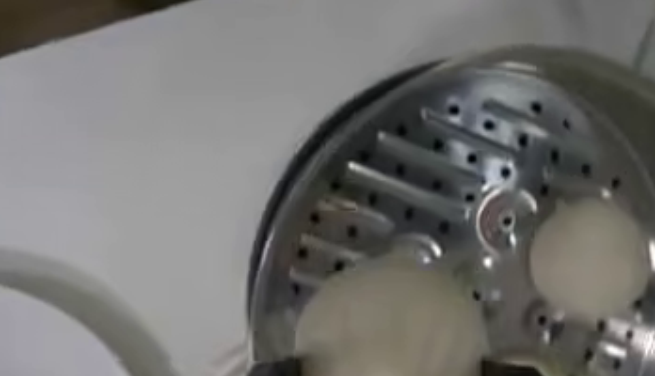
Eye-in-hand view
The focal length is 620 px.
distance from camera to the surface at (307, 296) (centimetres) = 38.1
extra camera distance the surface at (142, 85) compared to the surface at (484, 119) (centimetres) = 11.6
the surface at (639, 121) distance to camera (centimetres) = 36.5
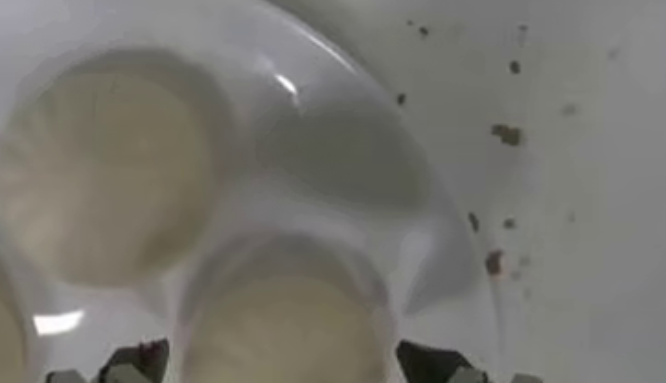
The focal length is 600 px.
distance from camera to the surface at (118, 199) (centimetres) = 21.3
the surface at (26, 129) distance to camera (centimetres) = 21.0
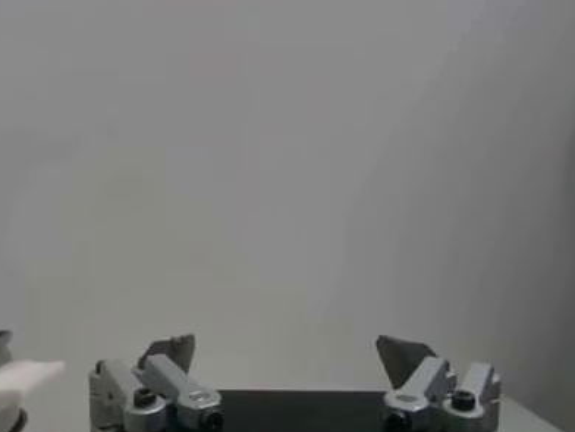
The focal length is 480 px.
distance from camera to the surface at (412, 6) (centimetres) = 70.6
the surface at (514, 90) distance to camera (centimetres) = 70.7
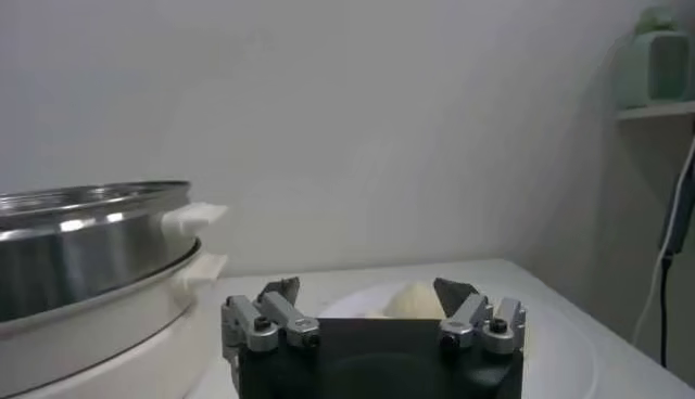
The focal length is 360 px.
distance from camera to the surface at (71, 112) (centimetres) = 66.5
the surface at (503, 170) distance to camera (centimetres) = 70.8
